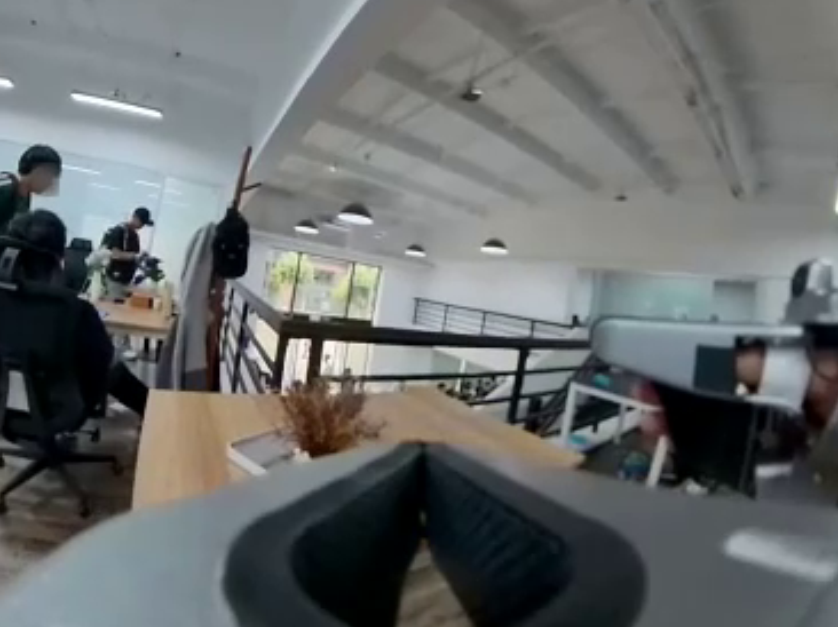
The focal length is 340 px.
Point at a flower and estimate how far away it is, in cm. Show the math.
Location: (328, 415)
Endpoints: (290, 430), (365, 396)
Apparent size = √((365 − 290)² + (430 − 396)²) = 82 px
Physical size ≈ 16.4 cm
Depth = focal length × physical size / apparent size = 340 × 16.4 / 82 = 68.0 cm
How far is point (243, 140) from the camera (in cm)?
475.7
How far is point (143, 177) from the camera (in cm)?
430.4
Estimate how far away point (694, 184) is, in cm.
476.8
